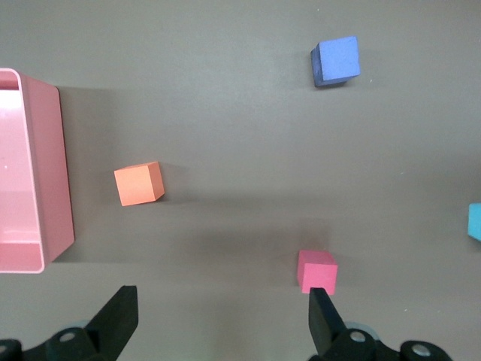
Q: Figure out if the end effector must move up or down in its own image frame to point at the blue block at (x=334, y=56).
A: Up.
Q: How should I move, left or right, to get my gripper in line with the blue block at (x=334, y=56)?
A: Right.
Q: 200 millimetres forward along the gripper axis — would that still leave it short of the blue block at (x=334, y=56)?
A: Yep.
